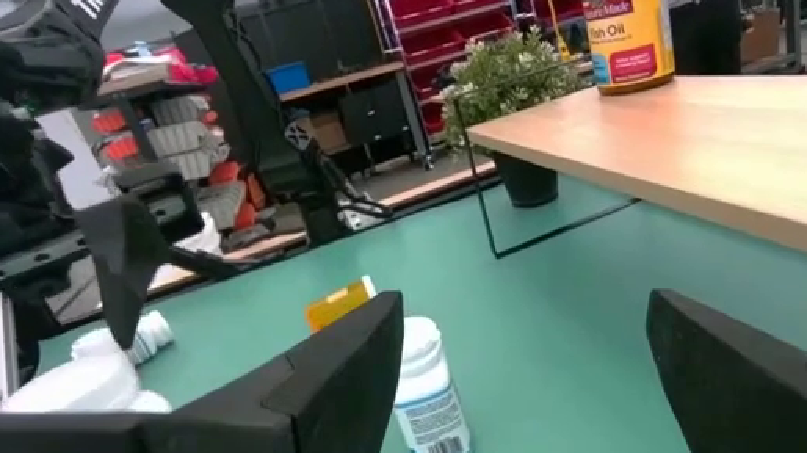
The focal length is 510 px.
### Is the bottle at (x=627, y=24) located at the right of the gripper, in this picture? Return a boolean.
True

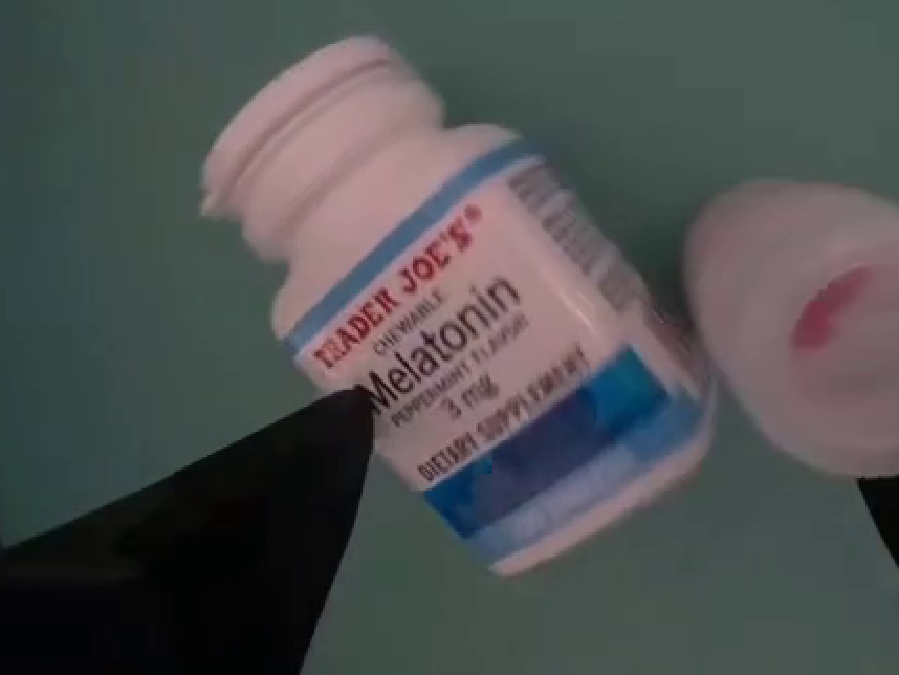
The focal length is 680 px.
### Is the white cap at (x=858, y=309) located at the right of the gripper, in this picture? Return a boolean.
True

